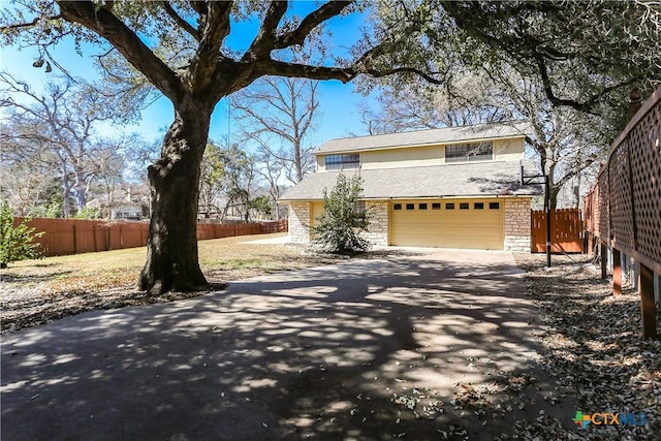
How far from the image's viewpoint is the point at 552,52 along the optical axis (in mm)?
5371

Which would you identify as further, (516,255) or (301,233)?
(301,233)

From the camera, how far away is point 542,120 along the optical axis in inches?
519

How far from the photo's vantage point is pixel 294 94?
29.3 metres

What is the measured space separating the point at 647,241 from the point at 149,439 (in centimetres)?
419

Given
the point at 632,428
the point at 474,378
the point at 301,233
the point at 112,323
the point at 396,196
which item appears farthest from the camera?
the point at 301,233

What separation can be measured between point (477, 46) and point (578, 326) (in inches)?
196

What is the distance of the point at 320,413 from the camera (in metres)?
2.52

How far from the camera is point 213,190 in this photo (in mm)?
31234

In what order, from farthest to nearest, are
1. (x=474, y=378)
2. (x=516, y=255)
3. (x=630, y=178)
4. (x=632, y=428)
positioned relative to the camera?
(x=516, y=255), (x=630, y=178), (x=474, y=378), (x=632, y=428)

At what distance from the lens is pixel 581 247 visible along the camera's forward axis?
42.4 feet

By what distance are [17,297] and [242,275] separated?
4.16 m

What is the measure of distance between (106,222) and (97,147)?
34.6 ft

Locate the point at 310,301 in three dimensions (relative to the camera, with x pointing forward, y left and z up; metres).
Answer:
(5.88, 0.34, -1.35)

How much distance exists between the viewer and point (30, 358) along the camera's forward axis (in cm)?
351

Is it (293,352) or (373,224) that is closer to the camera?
(293,352)

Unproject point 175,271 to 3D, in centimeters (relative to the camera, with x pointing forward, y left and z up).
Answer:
(648, 287, -93)

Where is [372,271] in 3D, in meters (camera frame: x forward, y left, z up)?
(9.29, -1.11, -1.34)

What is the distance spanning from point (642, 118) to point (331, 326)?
379 cm

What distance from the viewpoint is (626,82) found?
16.9ft

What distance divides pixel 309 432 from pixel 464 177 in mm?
14943

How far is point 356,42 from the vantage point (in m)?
8.51
